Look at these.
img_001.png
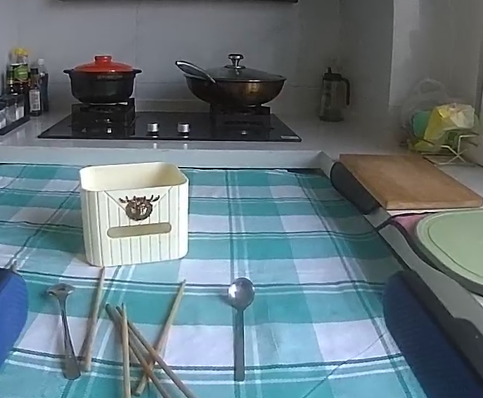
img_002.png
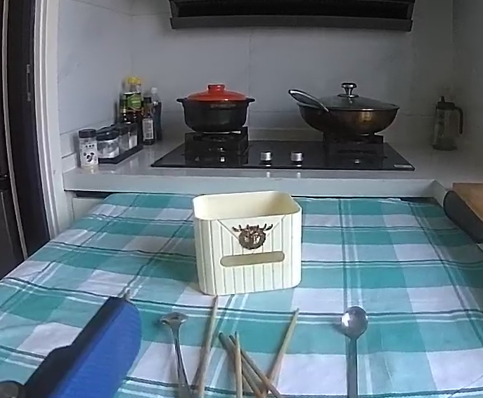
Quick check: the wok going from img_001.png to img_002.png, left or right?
right
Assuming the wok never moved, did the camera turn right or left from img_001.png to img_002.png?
left
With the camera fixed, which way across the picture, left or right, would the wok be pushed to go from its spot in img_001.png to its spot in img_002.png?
right
